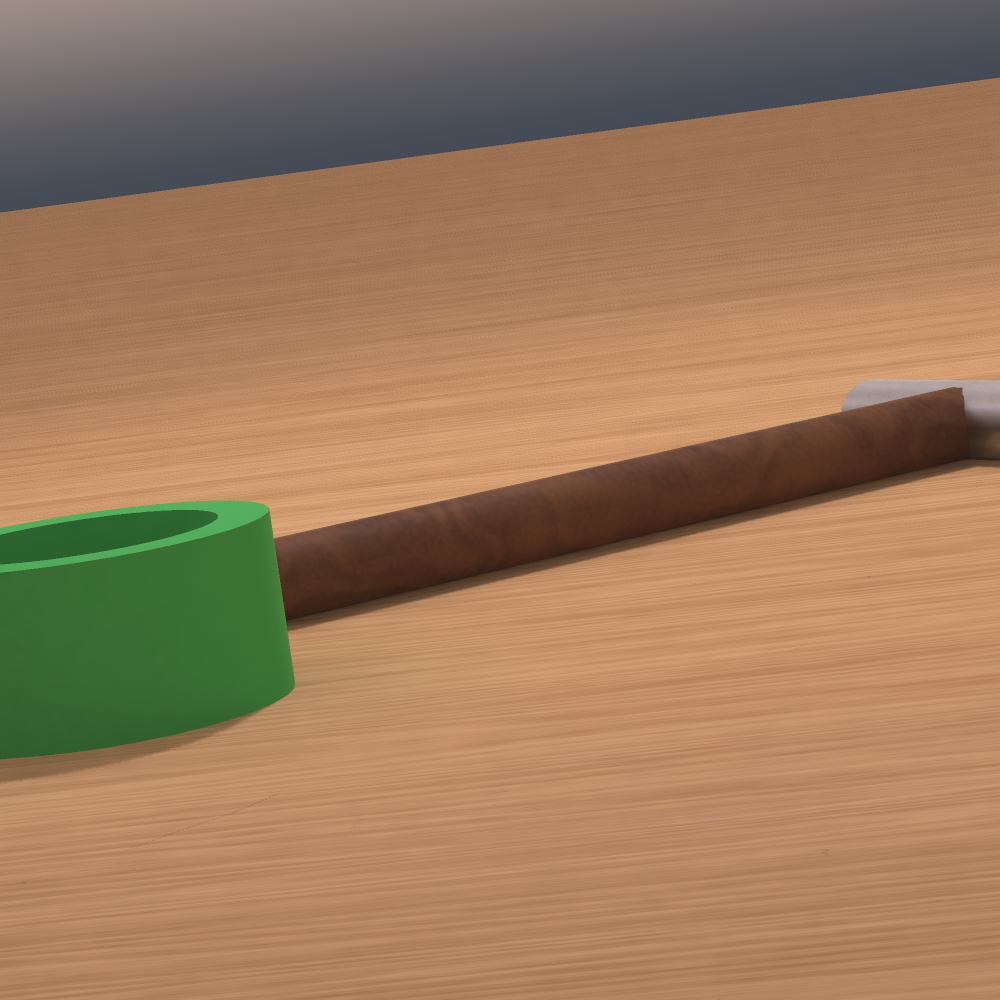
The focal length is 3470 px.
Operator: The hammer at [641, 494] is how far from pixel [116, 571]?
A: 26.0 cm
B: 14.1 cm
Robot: A
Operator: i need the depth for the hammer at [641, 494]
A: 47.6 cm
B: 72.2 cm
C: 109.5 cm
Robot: C
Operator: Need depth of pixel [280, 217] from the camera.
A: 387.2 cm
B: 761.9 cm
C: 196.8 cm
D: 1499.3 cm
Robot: A
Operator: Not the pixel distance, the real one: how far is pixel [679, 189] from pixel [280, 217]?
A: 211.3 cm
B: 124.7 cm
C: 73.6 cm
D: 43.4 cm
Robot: C
